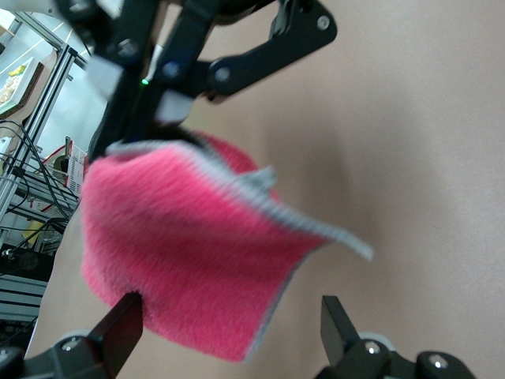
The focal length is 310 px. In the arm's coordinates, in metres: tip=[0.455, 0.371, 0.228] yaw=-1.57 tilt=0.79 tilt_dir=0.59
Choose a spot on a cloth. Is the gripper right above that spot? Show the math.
Cloth: pixel (182, 253)
Where the gripper would land: (234, 301)
Gap right in the image ≈ -0.001 m
Gap up in the image ≈ 0.016 m
Image right, in the arm's axes = (cos(yaw), sin(yaw)) = (cos(-1.57), sin(-1.57)) = (0.001, -1.000)
Image up, in the arm's axes = (-sin(yaw), cos(yaw)) = (1.000, 0.001)
Move = gap right × image right + gap up × image up = -0.001 × (0.001, -1.000) + 0.016 × (1.000, 0.001) = (0.016, 0.001) m
Goal = tip + move = (0.455, 0.371) + (0.016, 0.001) = (0.471, 0.372) m
Distance to move = √(0.016² + 0.001²) = 0.016 m
Lined up (within 0.02 m)? 0.016 < 0.02, so yes
